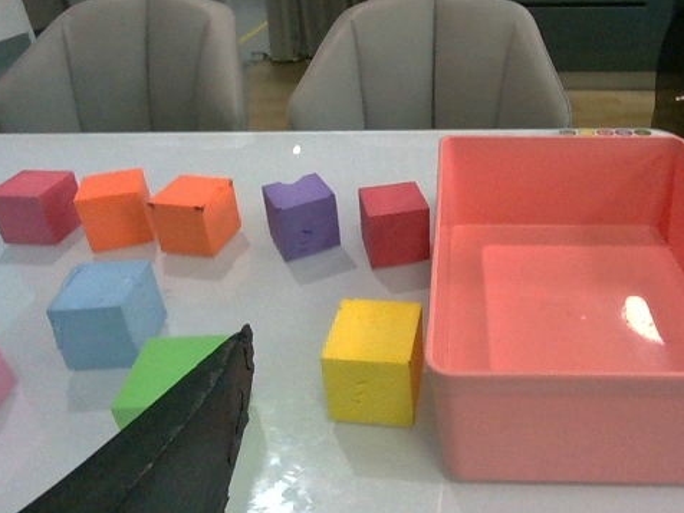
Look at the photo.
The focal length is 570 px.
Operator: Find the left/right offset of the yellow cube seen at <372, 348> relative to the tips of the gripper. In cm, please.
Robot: Maybe 4.1 cm left.
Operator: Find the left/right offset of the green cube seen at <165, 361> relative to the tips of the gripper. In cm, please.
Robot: Maybe 17.4 cm left.
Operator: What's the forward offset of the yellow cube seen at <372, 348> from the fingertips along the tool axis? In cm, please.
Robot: Something like 20.7 cm.
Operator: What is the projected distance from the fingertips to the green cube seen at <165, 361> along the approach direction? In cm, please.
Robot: Estimated 19.4 cm.
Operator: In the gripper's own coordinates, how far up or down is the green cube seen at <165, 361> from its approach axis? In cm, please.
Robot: Move 19.9 cm down.
